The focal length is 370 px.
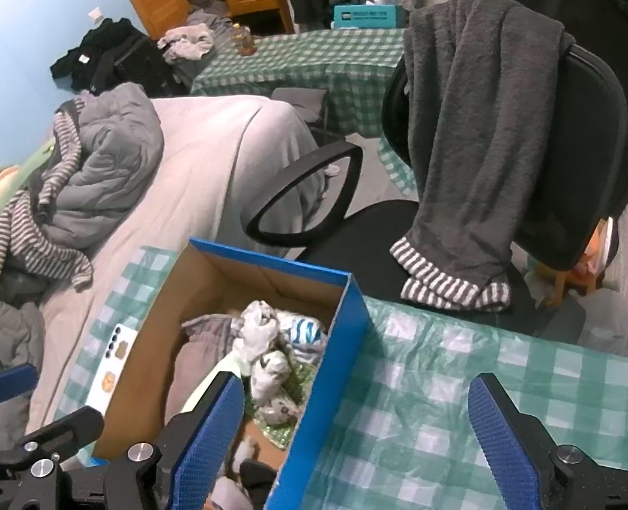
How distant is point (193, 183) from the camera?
1.109 meters

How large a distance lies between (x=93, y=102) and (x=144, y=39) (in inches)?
30.29

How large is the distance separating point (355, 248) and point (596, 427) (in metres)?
0.576

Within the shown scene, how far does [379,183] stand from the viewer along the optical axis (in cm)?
151.1

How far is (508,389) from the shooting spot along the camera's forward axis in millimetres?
351

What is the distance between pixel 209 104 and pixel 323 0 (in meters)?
1.049

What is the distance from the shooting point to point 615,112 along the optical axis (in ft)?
1.082

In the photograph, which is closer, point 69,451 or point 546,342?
point 69,451

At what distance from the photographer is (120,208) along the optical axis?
1.119 m

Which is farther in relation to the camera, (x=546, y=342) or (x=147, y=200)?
(x=147, y=200)

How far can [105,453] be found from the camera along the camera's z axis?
35.1 centimetres

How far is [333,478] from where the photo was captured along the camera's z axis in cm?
35.6

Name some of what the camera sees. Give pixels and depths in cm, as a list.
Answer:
- table (461, 465): 32.4 cm

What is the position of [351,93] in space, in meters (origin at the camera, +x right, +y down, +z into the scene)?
(0.148, -0.706, 1.508)

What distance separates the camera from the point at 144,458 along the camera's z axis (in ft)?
0.256

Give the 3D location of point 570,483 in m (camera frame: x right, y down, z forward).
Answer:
(0.059, 0.053, 0.058)

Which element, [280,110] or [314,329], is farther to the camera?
[280,110]

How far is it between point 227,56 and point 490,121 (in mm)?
1806
